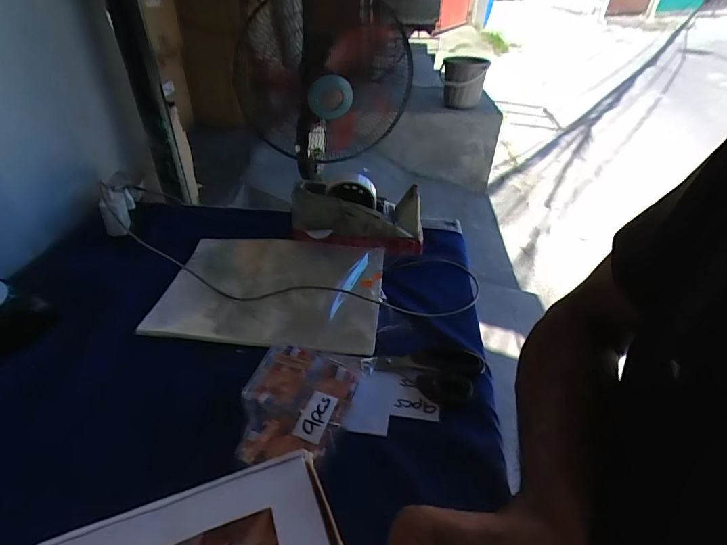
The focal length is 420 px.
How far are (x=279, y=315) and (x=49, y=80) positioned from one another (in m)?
0.54

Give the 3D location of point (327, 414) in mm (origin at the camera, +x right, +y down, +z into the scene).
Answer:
(-36, 141, 413)

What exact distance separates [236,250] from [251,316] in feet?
0.44

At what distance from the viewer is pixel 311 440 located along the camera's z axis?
0.39 m

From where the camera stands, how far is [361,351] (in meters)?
0.52

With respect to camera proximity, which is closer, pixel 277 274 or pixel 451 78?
pixel 277 274

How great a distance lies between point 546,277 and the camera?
215.1 cm

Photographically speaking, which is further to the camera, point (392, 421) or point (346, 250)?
point (346, 250)

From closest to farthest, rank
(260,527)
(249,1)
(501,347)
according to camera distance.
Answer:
(260,527) < (501,347) < (249,1)

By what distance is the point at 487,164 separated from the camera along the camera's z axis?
2.60m

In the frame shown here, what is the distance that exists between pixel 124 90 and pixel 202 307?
1.387 ft

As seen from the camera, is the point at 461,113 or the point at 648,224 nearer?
the point at 648,224

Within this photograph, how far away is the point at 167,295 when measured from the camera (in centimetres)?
55.2

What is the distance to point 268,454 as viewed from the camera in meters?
0.39

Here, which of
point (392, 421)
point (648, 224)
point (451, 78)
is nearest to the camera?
point (648, 224)

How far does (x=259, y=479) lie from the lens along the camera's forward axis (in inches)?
10.72

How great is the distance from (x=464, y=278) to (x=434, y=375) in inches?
7.77

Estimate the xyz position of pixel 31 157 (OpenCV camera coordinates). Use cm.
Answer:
(-50.2, -17.4, 62.8)

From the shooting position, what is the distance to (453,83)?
2.22 m

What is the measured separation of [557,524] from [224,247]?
556mm

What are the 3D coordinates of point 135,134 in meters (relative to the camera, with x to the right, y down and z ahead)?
(-0.416, -0.253, 0.759)

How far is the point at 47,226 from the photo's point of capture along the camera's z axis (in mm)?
664

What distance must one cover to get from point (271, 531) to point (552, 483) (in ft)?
0.57
